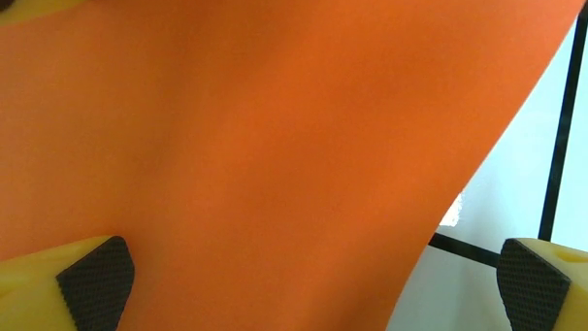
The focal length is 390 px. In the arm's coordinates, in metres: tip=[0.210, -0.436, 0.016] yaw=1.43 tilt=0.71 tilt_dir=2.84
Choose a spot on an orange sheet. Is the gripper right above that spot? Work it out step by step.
Orange sheet: at (292, 95)
Spot straight below the gripper: (311, 252)
Error right in the picture ≈ -0.005 m
Error up in the picture ≈ 0.042 m
Picture right, in the arm's axes = (cos(yaw), sin(yaw)) = (cos(1.43), sin(1.43)) = (0.140, 0.990)
Picture up, in the arm's axes = (-sin(yaw), cos(yaw)) = (-0.990, 0.140)
Move = error right × picture right + error up × picture up = -0.005 × (0.140, 0.990) + 0.042 × (-0.990, 0.140) = (-0.042, 0.001) m
New position = tip + move = (0.210, -0.436) + (-0.042, 0.001) = (0.168, -0.435) m
Distance to move = √((-0.042)² + 0.001²) = 0.042 m
Lined up (within 0.02 m)? 0.042 ≥ 0.02, so no
